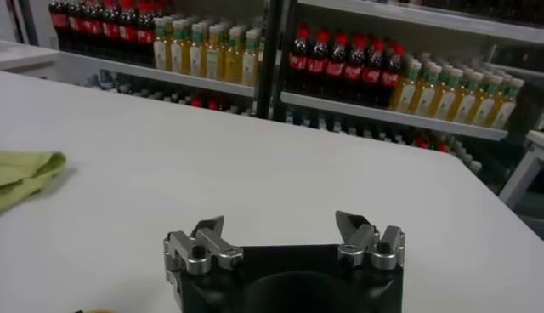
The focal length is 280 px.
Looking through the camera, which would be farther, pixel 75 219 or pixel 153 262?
pixel 75 219

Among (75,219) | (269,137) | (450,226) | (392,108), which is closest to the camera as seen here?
(75,219)

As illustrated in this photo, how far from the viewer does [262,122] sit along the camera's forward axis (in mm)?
639

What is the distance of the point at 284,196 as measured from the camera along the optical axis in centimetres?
41.6

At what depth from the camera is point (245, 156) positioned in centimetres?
50.0

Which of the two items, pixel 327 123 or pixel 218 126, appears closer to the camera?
pixel 218 126

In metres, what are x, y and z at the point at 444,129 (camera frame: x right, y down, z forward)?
(0.658, -0.116, 1.085)

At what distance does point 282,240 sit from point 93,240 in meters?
0.21

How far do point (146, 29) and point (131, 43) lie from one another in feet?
0.30

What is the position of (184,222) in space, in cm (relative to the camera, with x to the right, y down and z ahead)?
(-11.0, 7.6, 34.1)

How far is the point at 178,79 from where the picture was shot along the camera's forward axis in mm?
1136

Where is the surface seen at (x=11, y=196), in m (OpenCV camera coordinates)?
(-0.306, 0.043, 0.325)

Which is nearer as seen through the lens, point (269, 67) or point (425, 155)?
point (425, 155)

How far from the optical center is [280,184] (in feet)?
1.45

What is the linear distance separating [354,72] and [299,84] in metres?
0.22

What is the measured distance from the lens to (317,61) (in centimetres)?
107.2

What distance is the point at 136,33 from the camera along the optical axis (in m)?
1.11

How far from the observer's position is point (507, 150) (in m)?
1.10

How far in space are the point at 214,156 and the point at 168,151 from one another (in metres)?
0.08

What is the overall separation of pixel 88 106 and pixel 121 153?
8.55 inches

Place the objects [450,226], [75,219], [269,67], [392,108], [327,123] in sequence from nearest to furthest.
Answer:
[75,219], [450,226], [269,67], [392,108], [327,123]

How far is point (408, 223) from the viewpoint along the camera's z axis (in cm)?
40.6

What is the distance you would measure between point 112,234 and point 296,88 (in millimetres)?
936
